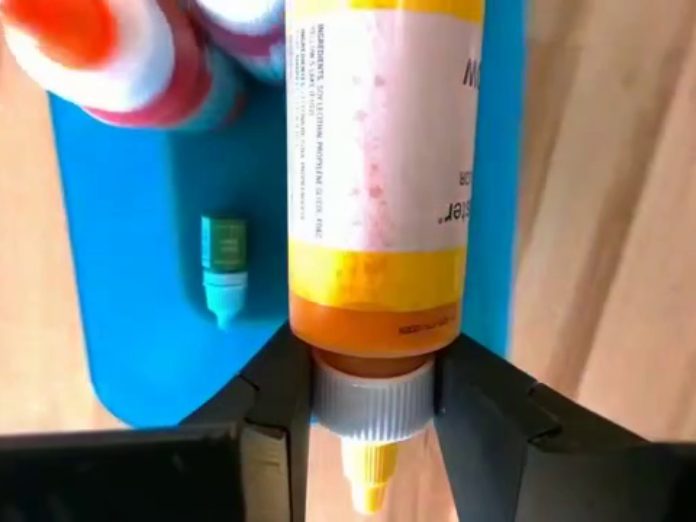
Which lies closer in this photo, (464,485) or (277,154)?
(464,485)

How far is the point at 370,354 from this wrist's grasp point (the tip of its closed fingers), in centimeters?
2.8

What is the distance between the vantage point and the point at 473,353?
8.8cm

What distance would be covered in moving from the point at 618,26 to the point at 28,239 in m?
0.254

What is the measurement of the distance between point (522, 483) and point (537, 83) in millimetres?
171

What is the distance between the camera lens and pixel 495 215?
0.656 ft

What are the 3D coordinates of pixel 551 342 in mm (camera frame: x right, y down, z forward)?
(94, 38, 216)

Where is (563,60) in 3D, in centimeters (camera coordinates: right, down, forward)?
(8.6, -8.0, 18.8)

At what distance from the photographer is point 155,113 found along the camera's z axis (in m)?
0.105

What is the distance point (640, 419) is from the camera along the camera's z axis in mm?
228

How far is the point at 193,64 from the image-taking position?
0.352 ft

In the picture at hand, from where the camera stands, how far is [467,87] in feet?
0.253

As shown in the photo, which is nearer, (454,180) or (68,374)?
(454,180)

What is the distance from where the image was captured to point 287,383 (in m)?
0.073

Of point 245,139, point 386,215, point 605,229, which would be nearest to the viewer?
point 386,215

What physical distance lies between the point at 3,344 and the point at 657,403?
0.304 metres

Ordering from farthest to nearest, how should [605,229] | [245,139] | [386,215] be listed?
[605,229] → [245,139] → [386,215]

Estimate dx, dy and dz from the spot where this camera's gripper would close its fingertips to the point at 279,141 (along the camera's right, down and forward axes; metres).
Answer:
(-0.036, -0.067, 0.074)

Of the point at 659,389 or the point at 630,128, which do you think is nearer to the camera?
the point at 630,128

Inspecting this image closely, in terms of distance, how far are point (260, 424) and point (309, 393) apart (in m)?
0.011

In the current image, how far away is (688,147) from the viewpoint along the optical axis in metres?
0.199

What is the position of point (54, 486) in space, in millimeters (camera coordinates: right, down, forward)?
(-22, 17, 34)

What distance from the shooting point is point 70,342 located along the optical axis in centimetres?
20.3

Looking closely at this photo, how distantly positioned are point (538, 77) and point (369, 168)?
0.483 feet

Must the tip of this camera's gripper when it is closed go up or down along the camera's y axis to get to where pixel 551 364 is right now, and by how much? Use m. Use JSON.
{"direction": "down", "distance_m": 0.028}

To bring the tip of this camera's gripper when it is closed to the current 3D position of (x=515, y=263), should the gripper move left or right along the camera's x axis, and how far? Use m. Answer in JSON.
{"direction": "right", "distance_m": 0.064}

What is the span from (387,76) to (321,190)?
0.069 ft
